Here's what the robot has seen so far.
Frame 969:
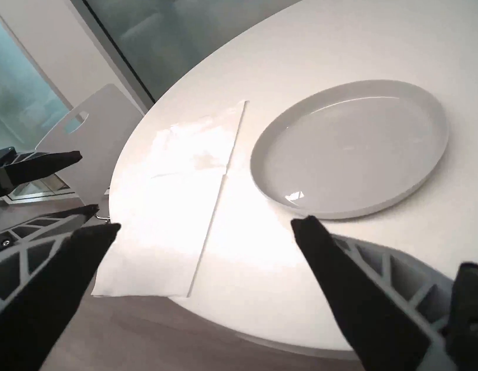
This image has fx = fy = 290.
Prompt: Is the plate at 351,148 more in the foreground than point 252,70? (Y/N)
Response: Y

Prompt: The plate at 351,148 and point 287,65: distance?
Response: approximately 28 cm

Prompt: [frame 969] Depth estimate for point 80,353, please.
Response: approximately 118 cm

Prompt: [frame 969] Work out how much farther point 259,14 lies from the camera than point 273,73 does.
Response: approximately 46 cm

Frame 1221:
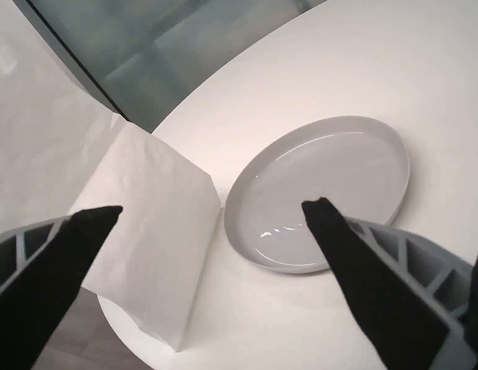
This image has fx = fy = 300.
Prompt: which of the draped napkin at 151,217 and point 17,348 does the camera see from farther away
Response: the draped napkin at 151,217

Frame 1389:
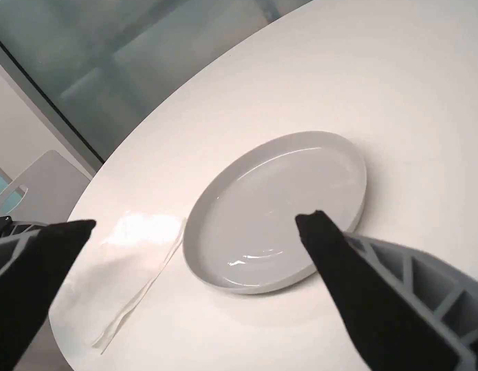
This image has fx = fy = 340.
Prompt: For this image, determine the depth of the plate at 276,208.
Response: approximately 33 cm

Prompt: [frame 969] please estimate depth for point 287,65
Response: approximately 49 cm

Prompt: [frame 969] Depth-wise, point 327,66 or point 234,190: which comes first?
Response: point 234,190

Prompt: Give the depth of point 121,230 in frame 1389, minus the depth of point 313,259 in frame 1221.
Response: 22 cm

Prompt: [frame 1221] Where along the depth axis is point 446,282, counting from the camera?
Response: approximately 7 cm

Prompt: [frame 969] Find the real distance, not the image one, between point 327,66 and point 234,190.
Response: approximately 25 cm

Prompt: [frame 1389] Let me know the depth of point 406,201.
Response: approximately 26 cm

